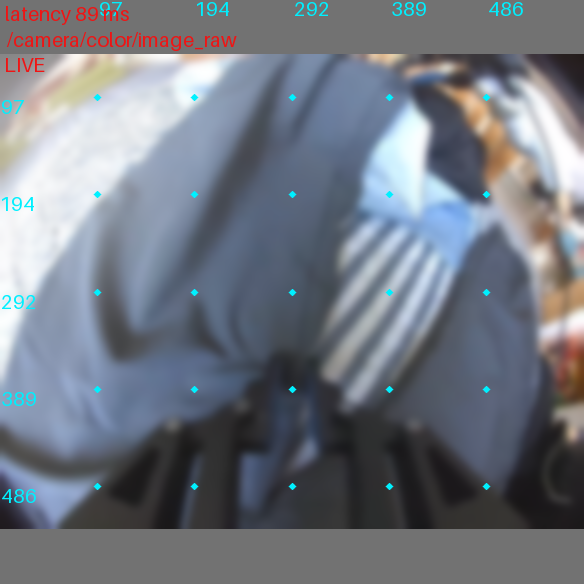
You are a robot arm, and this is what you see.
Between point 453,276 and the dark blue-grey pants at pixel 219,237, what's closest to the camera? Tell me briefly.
The dark blue-grey pants at pixel 219,237, I think.
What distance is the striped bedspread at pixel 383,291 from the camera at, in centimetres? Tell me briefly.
Approximately 14.3 cm.
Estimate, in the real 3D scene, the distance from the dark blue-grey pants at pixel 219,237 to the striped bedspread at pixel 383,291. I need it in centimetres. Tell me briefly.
It comes to 10.9 cm.
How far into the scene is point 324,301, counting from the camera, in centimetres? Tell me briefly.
Estimated at 12.7 cm.
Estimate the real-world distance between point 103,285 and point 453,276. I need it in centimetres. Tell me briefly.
The distance is about 26.4 cm.
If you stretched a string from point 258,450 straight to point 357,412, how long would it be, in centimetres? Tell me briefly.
~3.6 cm
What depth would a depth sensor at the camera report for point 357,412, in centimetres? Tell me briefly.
Depth: 7.0 cm.
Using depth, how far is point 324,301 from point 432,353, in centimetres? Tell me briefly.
About 8.1 cm, straight-line.
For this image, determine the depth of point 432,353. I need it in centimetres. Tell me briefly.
Approximately 12.6 cm.
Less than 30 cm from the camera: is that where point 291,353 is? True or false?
True
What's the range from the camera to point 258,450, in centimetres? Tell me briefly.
Approximately 6.2 cm.
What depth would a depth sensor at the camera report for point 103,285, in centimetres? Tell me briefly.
About 9.8 cm.
